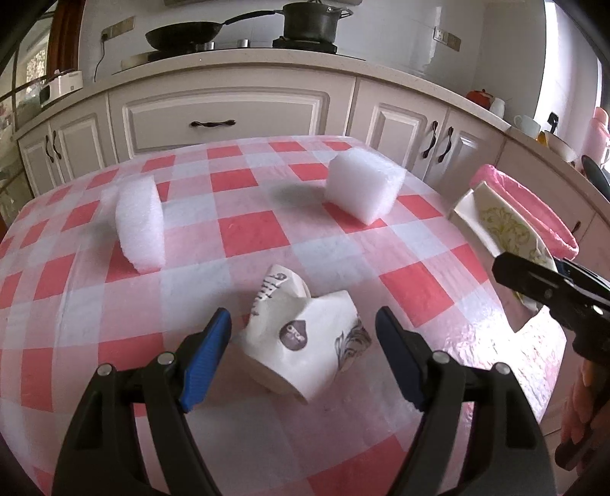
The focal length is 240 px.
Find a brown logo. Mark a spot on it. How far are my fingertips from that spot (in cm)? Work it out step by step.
Where the fingertips would meet: at (303, 312), depth ≈ 13.1 cm
Brown logo: at (301, 343), depth ≈ 9.3 cm
Forward = object depth - fingertip depth = 9.3 - 13.1 = -3.8 cm
Right of the fingertips ≈ -0.1 cm
Down from the fingertips ≈ 0.4 cm
Distance = √(forward² + right² + down²) = √((-3.8)² + (-0.1)² + 0.4²) = 3.8 cm
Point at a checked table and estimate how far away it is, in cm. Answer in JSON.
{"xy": [248, 237], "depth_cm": 20.7}
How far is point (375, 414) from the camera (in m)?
0.11
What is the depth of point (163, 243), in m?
0.19
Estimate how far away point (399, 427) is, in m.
0.10
